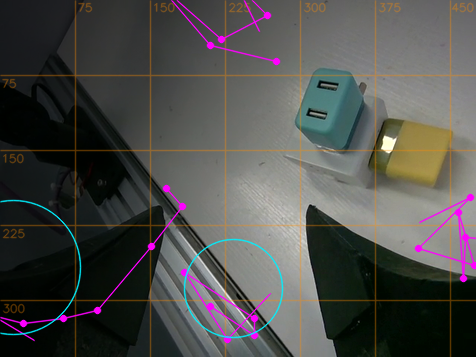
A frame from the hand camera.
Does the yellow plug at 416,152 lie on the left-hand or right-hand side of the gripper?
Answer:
Right.
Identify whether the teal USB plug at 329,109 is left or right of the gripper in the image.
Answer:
Right.
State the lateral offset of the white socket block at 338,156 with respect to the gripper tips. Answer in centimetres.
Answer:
Right 7.2 cm.
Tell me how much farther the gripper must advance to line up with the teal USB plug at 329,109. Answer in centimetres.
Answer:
Approx. 5.7 cm.
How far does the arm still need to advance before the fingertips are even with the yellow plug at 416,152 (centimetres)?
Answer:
Approx. 6.2 cm.
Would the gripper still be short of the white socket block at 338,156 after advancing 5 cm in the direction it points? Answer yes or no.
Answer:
Yes.
